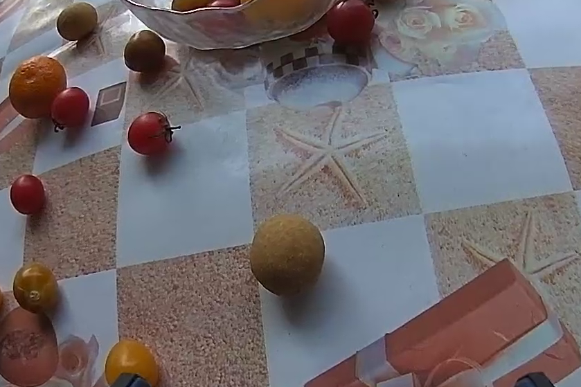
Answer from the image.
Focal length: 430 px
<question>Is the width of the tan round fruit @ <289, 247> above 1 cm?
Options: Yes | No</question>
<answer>Yes</answer>
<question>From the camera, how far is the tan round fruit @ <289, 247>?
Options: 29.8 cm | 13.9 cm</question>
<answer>13.9 cm</answer>
